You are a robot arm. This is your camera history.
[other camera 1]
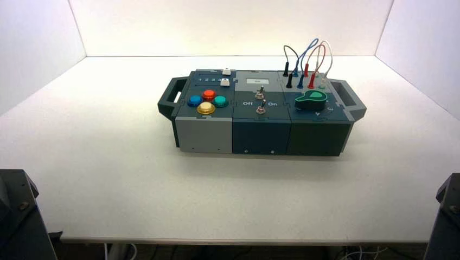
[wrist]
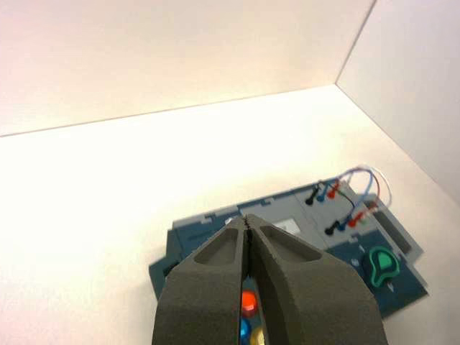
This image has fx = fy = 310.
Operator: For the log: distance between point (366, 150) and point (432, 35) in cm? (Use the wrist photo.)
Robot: 27.2
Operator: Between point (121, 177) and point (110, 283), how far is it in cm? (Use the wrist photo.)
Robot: 19.9
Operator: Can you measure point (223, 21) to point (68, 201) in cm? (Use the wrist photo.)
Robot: 43.9
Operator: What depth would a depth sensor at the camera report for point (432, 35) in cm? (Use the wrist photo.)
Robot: 65.4
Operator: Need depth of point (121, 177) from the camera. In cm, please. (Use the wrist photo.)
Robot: 56.9
